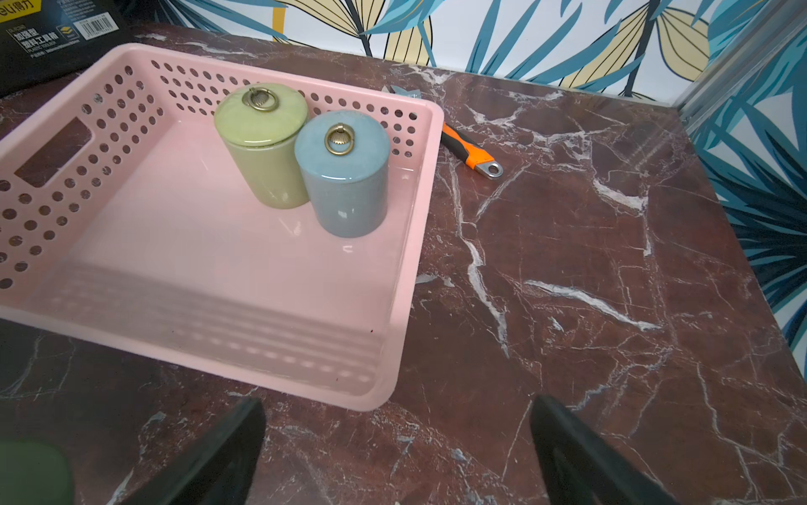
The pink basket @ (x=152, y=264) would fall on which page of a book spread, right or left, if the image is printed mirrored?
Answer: right
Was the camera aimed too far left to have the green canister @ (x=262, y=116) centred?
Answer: no
